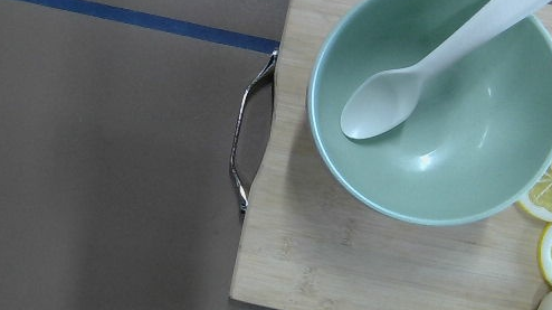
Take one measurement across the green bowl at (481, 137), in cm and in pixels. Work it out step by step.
True size ≈ 13.6 cm
Edges: (336, 26), (539, 177)
Size in the image = √((539 - 336)² + (177 - 26)²) = 253 px
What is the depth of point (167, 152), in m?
0.370
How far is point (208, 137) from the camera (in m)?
0.369
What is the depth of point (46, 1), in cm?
37.3
